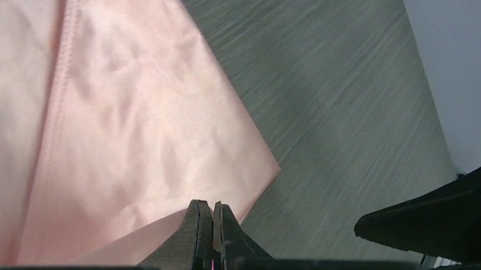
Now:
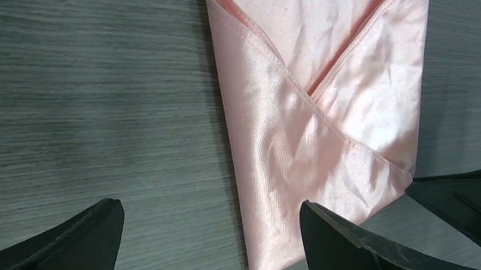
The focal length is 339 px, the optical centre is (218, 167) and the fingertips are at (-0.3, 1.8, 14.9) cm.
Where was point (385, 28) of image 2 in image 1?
[99, 18]
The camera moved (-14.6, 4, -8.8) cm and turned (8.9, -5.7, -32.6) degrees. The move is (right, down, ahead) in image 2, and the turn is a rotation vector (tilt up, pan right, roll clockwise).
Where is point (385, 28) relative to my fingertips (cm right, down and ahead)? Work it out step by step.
Same point in image 1: (99, 18)
Lens distortion: small
Without the rotation = (99, 18) rotated by (-8.9, 5.7, 32.6) degrees = (217, 49)
Parallax in x = 217 - 385 = -168 px
Pixels from centre = 217 - 218 = -1 px
Depth = (focal length * move right - pixels from centre * move ahead) / parallax = (339 * (-14.6) - (-1) * (-8.8)) / (-168) = (-4949.4 - 8.8) / (-168) = -4958.2 / (-168) = 29.5 cm
Right of the camera ≈ 14.7 cm
Down from the camera ≈ -12.3 cm
Offset = (right, down, depth) - fingertips = (14.7, -12.3, 29.5) - (-0.3, 1.8, 14.9) = (15.0, -14.1, 14.6) cm
Between the fingers? no
